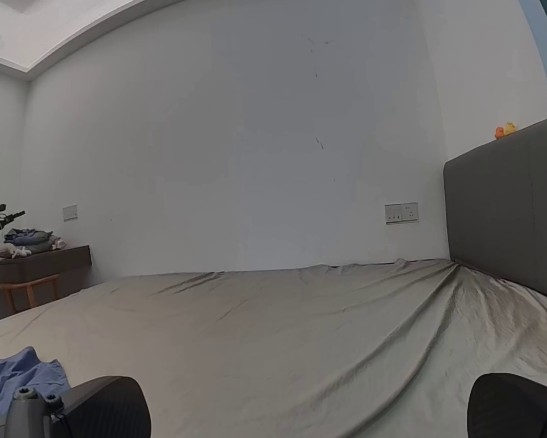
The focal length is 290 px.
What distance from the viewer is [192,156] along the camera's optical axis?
61.46 inches

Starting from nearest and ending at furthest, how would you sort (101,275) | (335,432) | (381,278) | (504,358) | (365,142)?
(335,432), (504,358), (381,278), (365,142), (101,275)

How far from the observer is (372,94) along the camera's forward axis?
4.461ft

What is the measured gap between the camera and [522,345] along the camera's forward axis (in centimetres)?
36.6

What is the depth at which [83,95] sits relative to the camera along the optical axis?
1.74 m

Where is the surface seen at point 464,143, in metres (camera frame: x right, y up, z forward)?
(0.862, 0.367, 1.083)

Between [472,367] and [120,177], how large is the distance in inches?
76.00

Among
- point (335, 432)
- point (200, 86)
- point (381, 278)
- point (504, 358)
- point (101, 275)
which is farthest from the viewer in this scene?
point (101, 275)

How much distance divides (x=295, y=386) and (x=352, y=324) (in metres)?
0.28

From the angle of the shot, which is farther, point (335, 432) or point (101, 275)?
point (101, 275)

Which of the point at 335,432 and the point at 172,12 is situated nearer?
the point at 335,432

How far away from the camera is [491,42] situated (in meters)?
0.70

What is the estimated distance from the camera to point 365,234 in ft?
4.56

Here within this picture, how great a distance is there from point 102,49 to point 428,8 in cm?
220.7

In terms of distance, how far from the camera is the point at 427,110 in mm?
1300

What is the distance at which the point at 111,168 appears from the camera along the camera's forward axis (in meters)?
1.68

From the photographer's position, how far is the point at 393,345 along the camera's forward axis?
1.663ft

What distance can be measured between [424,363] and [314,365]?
21.0 cm

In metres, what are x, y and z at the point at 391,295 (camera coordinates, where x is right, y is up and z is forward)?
(0.373, -0.241, 0.829)

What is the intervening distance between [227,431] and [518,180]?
956 millimetres

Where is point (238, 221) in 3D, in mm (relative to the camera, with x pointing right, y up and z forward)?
(-188, -12, 1520)

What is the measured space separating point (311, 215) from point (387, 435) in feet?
3.97

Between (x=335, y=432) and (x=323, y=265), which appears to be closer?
(x=335, y=432)
